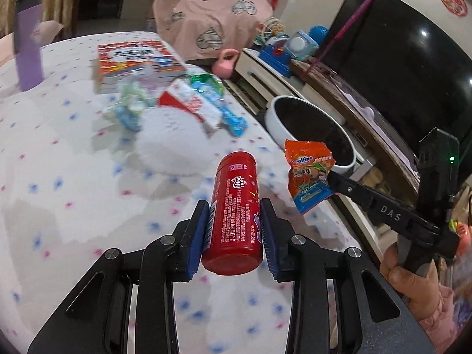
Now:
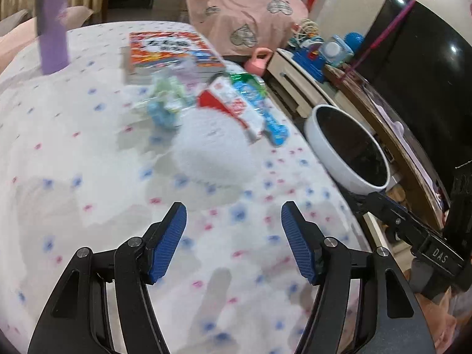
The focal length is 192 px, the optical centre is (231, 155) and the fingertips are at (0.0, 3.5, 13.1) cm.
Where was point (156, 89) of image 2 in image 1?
[122, 95]
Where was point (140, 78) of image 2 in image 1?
[108, 87]
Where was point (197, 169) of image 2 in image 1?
[160, 162]
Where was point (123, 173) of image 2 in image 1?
[98, 172]
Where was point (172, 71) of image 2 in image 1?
[135, 77]
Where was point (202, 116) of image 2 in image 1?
[162, 114]
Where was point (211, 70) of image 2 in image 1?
[172, 74]
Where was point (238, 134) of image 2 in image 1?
[195, 128]
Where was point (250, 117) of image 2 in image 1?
[207, 112]
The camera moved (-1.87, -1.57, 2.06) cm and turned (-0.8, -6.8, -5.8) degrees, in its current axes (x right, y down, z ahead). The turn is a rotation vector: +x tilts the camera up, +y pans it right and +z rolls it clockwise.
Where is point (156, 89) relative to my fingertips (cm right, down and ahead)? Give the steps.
Match in image 1: (122, 95)
Lens distortion: too large to triangulate
Depth ~ 17.7 cm
Right of the camera ~ -7.7 cm
Down from the camera ~ -6.8 cm
From the fingertips = (right, down, depth) - fingertips = (-7.7, -6.8, 17.7) - (0.0, 3.5, 13.1) = (-7.7, -10.3, 4.6) cm
If I closed now, would that point be between the fingertips? no
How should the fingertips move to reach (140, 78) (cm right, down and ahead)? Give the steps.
Match in image 1: (108, 87)
Lens distortion: too large to triangulate
Depth ~ 24.3 cm
Right of the camera ~ -13.5 cm
Down from the camera ~ -11.4 cm
From the fingertips = (right, down, depth) - fingertips = (-13.5, -11.4, 24.3) - (0.0, 3.5, 13.1) = (-13.5, -14.9, 11.2) cm
If I closed now, would that point be between the fingertips? no
